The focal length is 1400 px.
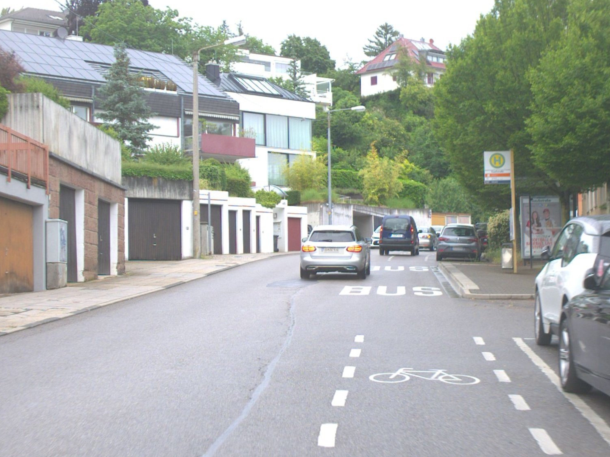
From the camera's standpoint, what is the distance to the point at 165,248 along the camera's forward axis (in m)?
53.2

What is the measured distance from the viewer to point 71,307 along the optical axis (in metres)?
24.9

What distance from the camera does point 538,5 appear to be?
39.0 m

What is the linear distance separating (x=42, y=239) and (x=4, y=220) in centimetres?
286

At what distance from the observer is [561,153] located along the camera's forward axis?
104 ft

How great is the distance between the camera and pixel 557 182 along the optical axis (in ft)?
124

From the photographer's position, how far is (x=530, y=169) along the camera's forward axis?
42.5 meters

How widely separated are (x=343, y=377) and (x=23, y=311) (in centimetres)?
1104

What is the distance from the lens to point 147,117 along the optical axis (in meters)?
77.1

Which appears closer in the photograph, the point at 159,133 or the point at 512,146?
the point at 512,146

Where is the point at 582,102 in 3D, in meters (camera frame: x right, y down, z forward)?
(6.19, -2.79, 31.27)

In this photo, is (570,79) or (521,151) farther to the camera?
(521,151)

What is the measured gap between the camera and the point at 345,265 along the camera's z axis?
36583 mm

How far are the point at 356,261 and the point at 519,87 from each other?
6.38 metres

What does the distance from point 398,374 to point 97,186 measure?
22669 millimetres

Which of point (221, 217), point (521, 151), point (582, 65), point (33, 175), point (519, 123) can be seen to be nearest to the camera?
point (33, 175)

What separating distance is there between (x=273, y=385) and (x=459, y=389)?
1707mm

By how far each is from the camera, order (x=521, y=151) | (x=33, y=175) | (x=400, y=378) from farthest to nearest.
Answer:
1. (x=521, y=151)
2. (x=33, y=175)
3. (x=400, y=378)

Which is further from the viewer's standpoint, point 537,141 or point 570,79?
point 537,141

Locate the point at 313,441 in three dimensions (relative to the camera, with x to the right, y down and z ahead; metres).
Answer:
(0.06, 1.43, 9.42)

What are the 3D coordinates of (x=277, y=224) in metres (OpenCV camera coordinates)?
(-1.47, -0.24, 75.26)

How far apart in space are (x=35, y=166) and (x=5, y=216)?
6.31 feet

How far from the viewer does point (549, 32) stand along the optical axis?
37.6 metres
